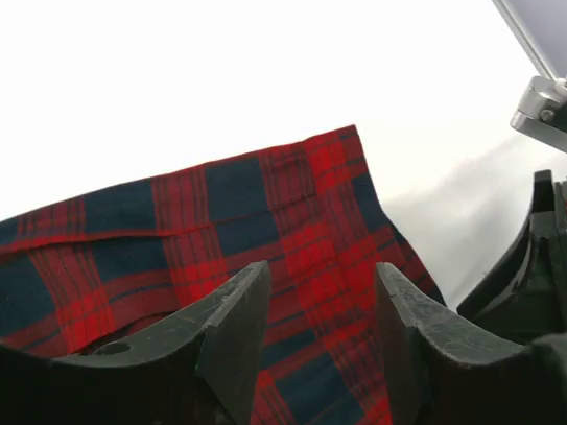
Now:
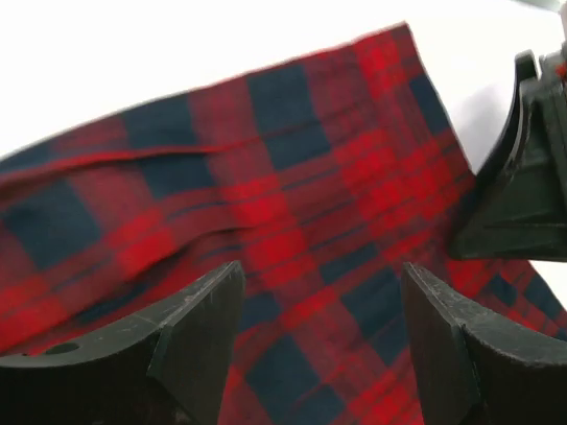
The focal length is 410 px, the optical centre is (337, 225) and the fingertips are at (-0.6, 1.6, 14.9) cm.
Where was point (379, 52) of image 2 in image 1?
[327, 151]
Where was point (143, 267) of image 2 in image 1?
[88, 342]
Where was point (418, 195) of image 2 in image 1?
[355, 287]
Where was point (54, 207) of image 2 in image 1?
[10, 284]
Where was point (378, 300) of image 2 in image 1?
[314, 386]
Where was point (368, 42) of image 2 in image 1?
[317, 141]
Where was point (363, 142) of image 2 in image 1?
[308, 234]
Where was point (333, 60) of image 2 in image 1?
[285, 155]
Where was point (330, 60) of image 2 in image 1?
[282, 155]
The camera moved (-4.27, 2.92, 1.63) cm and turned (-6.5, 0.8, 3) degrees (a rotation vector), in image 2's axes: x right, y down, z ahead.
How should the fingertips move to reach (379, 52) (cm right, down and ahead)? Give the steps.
In image 1: (327, 151)
Lens distortion: small
Corrected for the turn = (327, 151) rotated by (6.5, -0.8, -3) degrees = (316, 103)
Shift in x = 316 - 379 = -63 px
Pixels from centre = 316 - 337 = -21 px
Depth = (focal length * move right - pixels from centre * move ahead) / shift = (410 * (-4.27) - (-21) * 1.63) / (-63) = (-1750.7 - (-34.23)) / (-63) = -1716.47 / (-63) = 27.2 cm
Right of the camera = (x - centre x) * depth / focal length = (379 - 337) * 27.2 / 410 = 2.8 cm
Down from the camera = (y - centre y) * depth / focal length = (52 - 225) * 27.2 / 410 = -11.5 cm
From the fingertips = (right, down, depth) - fingertips = (2.8, -11.5, 27.2) - (-0.6, 1.6, 14.9) = (3.4, -13.1, 12.3) cm
Between the fingers? no
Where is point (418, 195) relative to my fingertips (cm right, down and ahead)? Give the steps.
In image 1: (355, 287)
Lens distortion: small
Corrected for the turn = (355, 287) rotated by (6.5, -0.8, -3) degrees = (351, 239)
Shift in x = 351 - 418 = -67 px
Pixels from centre = 351 - 337 = 14 px
Depth = (focal length * move right - pixels from centre * move ahead) / shift = (410 * (-4.27) - 14 * 1.63) / (-67) = (-1750.7 - 22.82) / (-67) = -1773.52 / (-67) = 26.5 cm
Right of the camera = (x - centre x) * depth / focal length = (418 - 337) * 26.5 / 410 = 5.2 cm
Down from the camera = (y - centre y) * depth / focal length = (195 - 225) * 26.5 / 410 = -1.9 cm
From the fingertips = (right, down, depth) - fingertips = (5.2, -1.9, 26.5) - (-0.6, 1.6, 14.9) = (5.8, -3.5, 11.6) cm
Between the fingers? no
